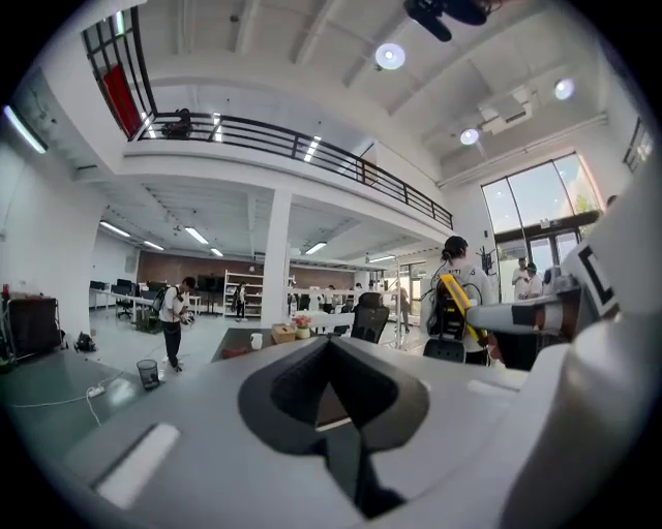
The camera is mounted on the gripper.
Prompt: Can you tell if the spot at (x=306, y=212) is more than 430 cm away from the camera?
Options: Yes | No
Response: No

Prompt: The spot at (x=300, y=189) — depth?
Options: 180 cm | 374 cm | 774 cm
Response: 180 cm

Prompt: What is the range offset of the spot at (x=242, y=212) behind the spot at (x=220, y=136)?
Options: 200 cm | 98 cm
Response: 98 cm

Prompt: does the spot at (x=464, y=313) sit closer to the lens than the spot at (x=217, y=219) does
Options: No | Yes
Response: Yes

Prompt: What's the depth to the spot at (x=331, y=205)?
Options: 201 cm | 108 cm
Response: 201 cm

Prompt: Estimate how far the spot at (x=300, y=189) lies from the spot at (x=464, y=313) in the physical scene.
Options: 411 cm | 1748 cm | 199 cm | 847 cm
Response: 199 cm

